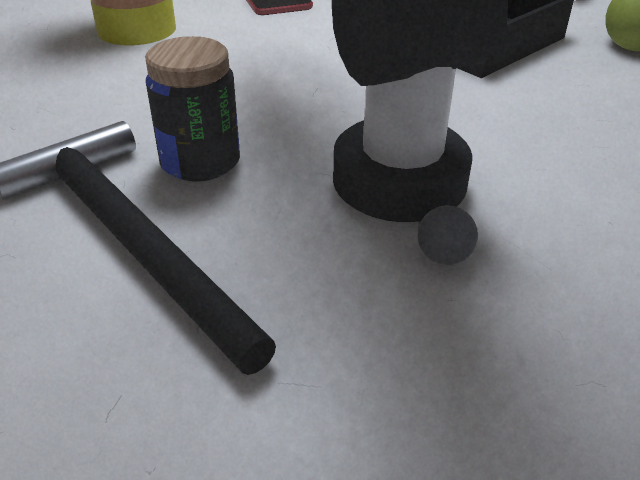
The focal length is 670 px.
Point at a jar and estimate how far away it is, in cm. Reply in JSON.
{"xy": [193, 107], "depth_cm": 48.2}
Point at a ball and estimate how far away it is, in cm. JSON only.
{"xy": [447, 235], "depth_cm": 42.8}
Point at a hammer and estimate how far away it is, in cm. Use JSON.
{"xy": [140, 236], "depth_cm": 43.8}
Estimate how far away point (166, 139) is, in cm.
50.4
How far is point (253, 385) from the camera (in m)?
0.375
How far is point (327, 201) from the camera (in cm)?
51.0
